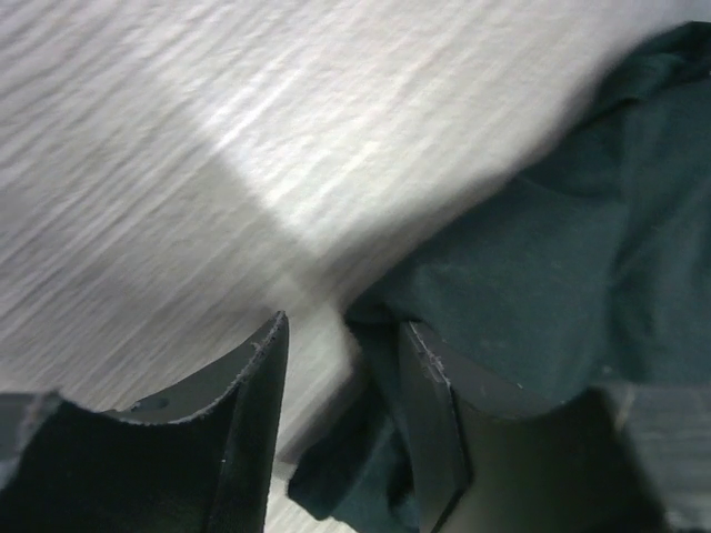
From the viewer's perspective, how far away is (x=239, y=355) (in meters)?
0.106

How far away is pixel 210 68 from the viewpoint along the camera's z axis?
4.82 inches

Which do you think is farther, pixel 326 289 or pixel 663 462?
pixel 326 289

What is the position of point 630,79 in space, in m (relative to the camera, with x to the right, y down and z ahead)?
(0.125, -0.087, 0.197)

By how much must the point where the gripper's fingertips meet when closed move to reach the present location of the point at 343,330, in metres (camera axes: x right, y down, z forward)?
(-0.002, 0.006, 0.020)

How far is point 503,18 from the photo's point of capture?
0.563 ft

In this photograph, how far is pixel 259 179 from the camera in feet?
0.451

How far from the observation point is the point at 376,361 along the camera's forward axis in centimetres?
16.1

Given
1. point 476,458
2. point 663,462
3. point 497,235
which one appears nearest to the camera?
point 663,462

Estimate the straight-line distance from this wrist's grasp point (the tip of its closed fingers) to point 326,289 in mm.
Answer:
17

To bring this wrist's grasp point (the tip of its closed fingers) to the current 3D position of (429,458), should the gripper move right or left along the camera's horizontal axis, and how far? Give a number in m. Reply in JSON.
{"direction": "right", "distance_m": 0.019}

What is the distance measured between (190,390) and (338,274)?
0.084m

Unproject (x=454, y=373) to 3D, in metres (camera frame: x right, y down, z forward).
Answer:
(0.021, 0.022, 0.093)

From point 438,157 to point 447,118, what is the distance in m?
0.015

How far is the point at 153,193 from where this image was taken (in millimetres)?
123

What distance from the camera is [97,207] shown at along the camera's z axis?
116 millimetres

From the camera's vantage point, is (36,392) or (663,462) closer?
(663,462)

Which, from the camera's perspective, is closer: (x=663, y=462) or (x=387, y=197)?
(x=663, y=462)

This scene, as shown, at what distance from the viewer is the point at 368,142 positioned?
0.506 ft

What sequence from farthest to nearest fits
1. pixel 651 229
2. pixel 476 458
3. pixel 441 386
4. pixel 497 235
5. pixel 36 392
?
1. pixel 651 229
2. pixel 497 235
3. pixel 36 392
4. pixel 441 386
5. pixel 476 458

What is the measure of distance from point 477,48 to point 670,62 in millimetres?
106

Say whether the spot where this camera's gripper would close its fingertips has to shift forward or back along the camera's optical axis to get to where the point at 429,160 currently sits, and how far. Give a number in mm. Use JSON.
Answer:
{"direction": "forward", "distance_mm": 21}

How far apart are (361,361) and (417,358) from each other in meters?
0.073

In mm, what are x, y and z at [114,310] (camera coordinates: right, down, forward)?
(-70, 12, 125)

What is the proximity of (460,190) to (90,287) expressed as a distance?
13.8 centimetres

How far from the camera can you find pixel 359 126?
0.151 m

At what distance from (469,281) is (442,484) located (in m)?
0.085
